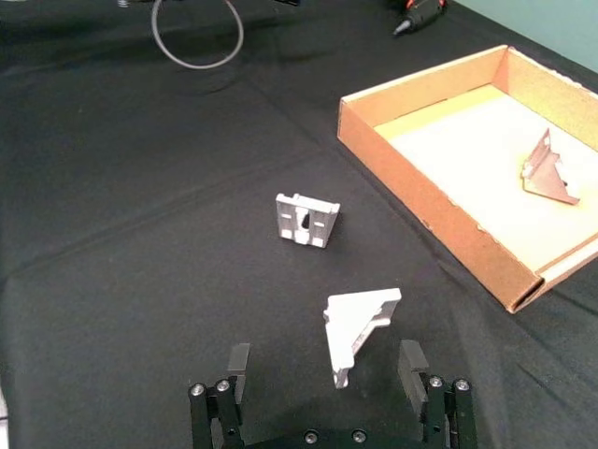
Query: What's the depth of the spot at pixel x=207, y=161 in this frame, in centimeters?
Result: 31.2 centimeters.
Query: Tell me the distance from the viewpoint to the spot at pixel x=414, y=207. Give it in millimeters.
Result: 274 millimeters.
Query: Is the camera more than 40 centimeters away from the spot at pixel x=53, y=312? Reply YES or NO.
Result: NO.
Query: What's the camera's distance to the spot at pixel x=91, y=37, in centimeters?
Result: 43.7 centimeters.
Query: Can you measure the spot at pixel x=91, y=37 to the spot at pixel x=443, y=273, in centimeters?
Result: 47.1 centimeters.
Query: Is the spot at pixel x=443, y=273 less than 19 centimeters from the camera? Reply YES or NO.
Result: NO.
